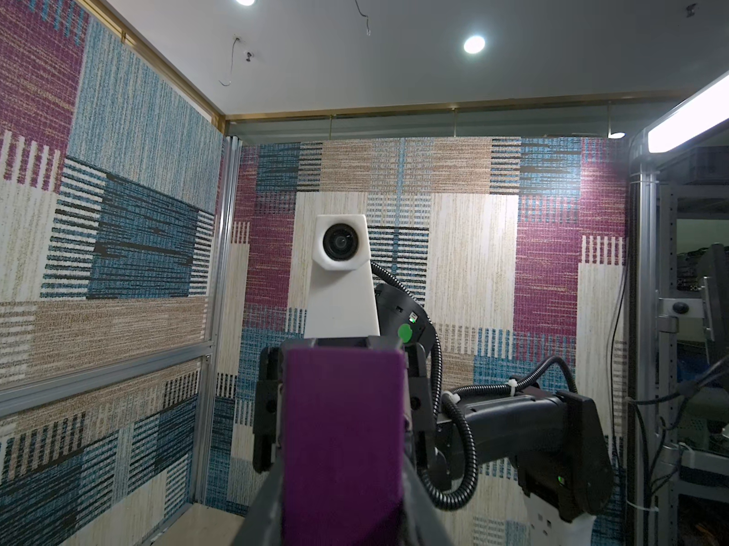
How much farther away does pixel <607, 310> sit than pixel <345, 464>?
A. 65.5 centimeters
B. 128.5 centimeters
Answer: A.
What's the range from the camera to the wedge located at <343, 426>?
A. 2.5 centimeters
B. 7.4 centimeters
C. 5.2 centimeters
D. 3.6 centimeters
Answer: B.
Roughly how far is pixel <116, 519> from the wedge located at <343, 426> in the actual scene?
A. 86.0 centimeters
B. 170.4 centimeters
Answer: A.
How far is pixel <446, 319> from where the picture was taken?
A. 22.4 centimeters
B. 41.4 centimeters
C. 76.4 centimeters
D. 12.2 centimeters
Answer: C.
